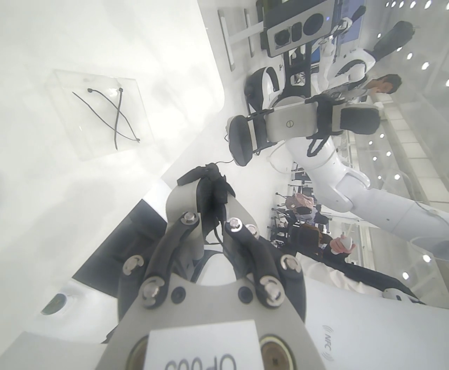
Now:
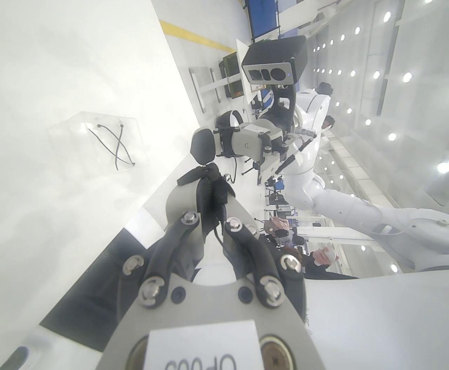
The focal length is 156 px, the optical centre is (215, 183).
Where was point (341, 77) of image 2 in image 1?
[428, 12]
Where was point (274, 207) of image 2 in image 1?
[300, 183]
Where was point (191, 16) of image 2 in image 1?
out of view
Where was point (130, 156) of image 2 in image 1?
[133, 130]
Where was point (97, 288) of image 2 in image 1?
[120, 251]
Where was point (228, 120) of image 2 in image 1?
[260, 80]
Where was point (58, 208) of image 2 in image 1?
[48, 195]
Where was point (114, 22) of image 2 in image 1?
out of view
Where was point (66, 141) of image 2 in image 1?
[47, 112]
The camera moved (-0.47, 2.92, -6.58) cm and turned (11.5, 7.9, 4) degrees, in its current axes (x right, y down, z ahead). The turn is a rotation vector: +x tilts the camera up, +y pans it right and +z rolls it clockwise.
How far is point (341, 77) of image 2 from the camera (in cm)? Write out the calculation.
Same point in image 1: (428, 12)
Lens distortion: small
Without the rotation = (428, 12) rotated by (-11.5, -7.9, -4) degrees = (343, 76)
Shift in x = 343 - 341 = 2 px, too small to triangulate
Depth ≈ 521.7 cm
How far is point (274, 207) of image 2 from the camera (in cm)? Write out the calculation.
Same point in image 1: (300, 183)
Lens distortion: small
Without the rotation = (300, 183) rotated by (-11.5, -7.9, -4) degrees = (276, 209)
Shift in x = 276 - 274 = 2 px, too small to triangulate
Depth ≈ 514.1 cm
